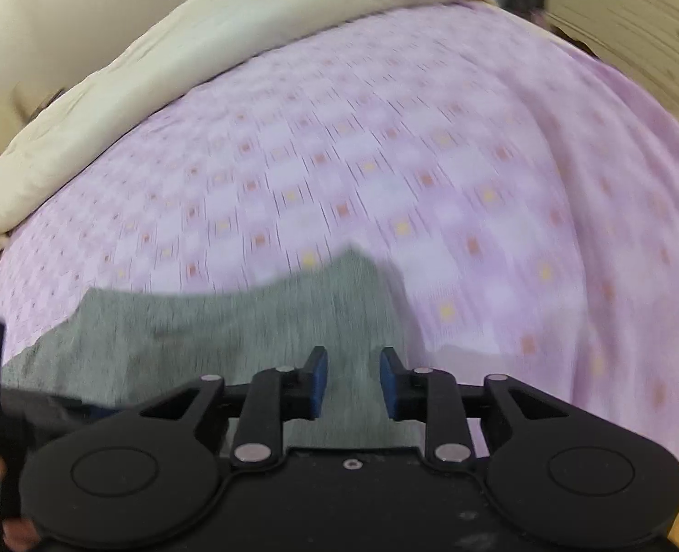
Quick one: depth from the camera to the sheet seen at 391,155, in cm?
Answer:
approximately 31.7 cm
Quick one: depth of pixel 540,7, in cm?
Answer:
approximately 141.8 cm
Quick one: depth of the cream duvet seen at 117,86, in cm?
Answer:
approximately 68.9 cm
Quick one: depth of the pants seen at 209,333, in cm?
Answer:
approximately 26.6 cm
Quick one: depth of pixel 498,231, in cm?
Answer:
approximately 24.1 cm
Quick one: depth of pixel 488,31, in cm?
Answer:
approximately 44.2 cm
